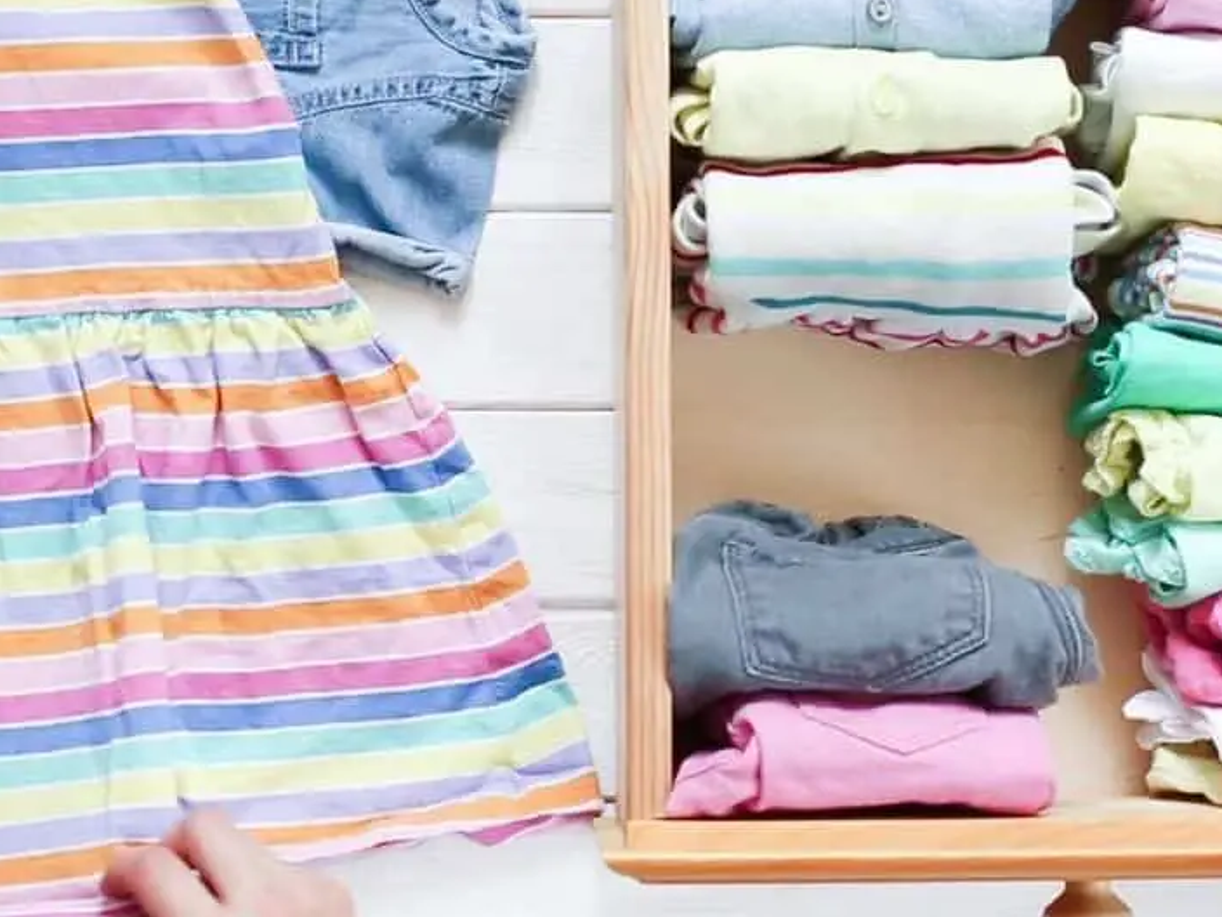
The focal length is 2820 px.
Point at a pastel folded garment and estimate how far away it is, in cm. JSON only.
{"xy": [900, 247], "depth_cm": 121.7}
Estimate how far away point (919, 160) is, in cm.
123.7
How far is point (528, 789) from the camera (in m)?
1.318
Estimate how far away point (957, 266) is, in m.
1.219
